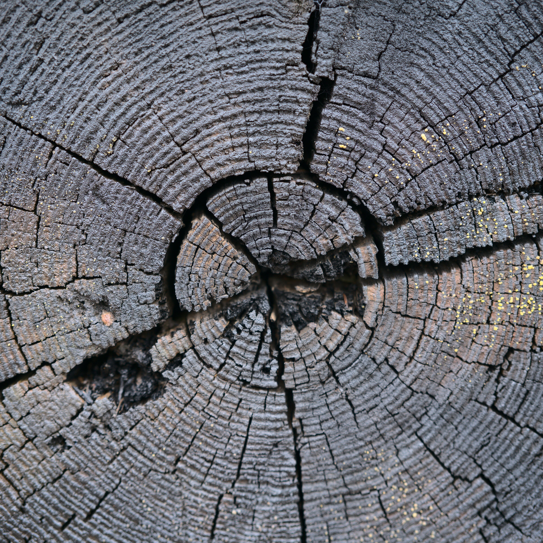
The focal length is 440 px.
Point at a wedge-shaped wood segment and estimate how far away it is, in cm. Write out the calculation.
Location: (290, 224)
Edges: (209, 197), (363, 258)
Apparent size = sqrt((363 - 209)**2 + (258 - 197)**2) = 166 px
Actual size ~ 6.6 cm
Distance from the camera = focal length * actual size / apparent size = 440 * 6.6 / 166 = 17.5 cm
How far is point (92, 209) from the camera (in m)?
0.171
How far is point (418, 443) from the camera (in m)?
0.184
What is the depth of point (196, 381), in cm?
18.2
